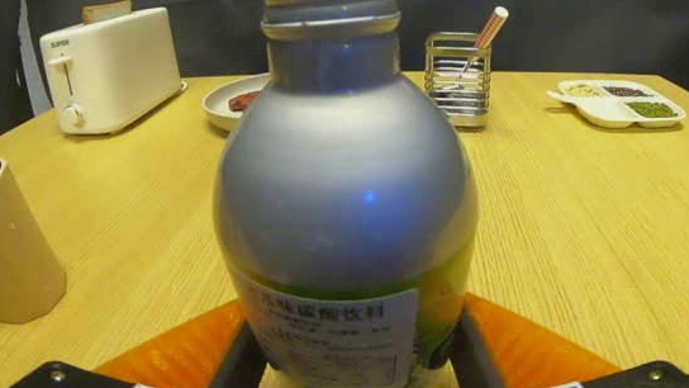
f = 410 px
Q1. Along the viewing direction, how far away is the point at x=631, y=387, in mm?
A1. 69mm

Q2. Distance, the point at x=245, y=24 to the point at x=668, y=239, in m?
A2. 0.787m

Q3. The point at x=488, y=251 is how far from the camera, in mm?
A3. 254mm

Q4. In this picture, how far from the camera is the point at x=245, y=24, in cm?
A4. 73.6cm

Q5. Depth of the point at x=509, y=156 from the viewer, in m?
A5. 0.365m

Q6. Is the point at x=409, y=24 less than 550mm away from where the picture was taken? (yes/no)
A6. no

